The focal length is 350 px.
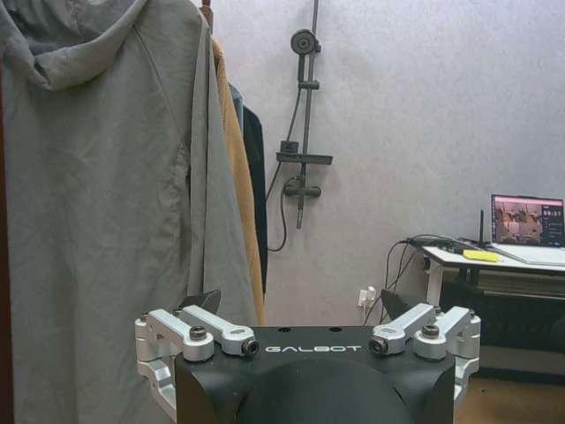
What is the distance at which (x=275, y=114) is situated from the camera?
1.809 metres

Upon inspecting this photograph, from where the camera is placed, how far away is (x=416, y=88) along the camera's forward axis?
1.751 metres

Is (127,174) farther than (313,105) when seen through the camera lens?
No

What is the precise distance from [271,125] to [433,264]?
3.415 ft

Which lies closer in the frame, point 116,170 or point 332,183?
point 116,170

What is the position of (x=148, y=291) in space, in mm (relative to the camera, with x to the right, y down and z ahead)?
(-178, 98, 456)

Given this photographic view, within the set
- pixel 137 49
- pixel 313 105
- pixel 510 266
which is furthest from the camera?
pixel 313 105

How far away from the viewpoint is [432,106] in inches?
69.10

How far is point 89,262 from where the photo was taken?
0.446 metres

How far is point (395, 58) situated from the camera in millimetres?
1741

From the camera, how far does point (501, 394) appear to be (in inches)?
69.57

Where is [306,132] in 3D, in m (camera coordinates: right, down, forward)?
(0.113, -0.421, 1.752)

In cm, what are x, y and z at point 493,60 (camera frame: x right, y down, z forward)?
(103.6, -77.5, 171.3)

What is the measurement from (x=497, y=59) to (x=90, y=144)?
1947 millimetres

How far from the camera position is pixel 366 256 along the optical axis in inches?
73.20

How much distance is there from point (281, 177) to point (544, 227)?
4.155 ft

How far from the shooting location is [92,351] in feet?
1.475

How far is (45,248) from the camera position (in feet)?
1.522

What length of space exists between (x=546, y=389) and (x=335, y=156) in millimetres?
1661

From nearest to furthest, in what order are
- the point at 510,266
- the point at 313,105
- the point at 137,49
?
the point at 137,49
the point at 510,266
the point at 313,105

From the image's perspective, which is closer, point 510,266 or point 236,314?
point 236,314

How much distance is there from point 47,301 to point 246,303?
277 millimetres

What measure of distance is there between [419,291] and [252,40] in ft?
5.125
